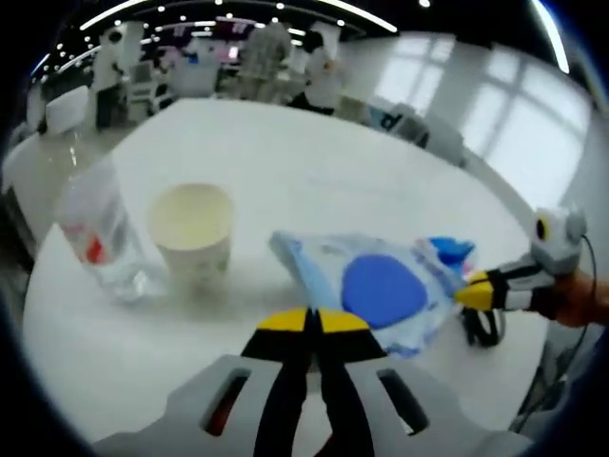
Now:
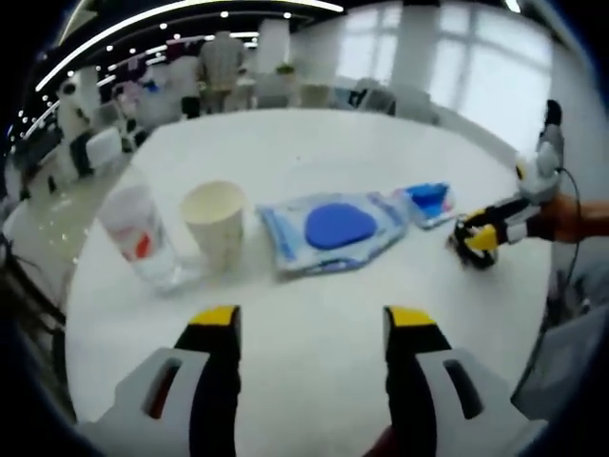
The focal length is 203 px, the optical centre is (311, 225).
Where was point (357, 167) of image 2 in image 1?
[381, 199]
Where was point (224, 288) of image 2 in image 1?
[189, 320]
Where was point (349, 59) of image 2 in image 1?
[391, 81]
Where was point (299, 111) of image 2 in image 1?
[329, 121]
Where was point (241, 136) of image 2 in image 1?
[262, 131]
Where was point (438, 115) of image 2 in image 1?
[466, 159]
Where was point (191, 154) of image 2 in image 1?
[203, 137]
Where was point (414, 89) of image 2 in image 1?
[449, 127]
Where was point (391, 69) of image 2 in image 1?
[430, 101]
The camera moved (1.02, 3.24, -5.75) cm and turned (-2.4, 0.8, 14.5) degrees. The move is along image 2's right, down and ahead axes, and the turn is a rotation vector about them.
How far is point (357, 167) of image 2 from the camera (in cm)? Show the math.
In image 1: (381, 199)
Lens distortion: small
Without the rotation = (381, 199) rotated by (2.4, -0.8, -14.5) degrees = (369, 174)
Shift in x = 369 - 357 = 12 px
Pixels from centre = 369 - 311 = 58 px
Depth = (focal length × move right - pixels from centre × move ahead) / shift = (203 × 1.02 - 58 × (-5.75)) / 12 = (207.06 - (-333.5)) / 12 = 540.56 / 12 = 45.0 cm
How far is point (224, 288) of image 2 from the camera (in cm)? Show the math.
In image 1: (189, 320)
Lens distortion: too large to triangulate
Depth ≈ 20.0 cm
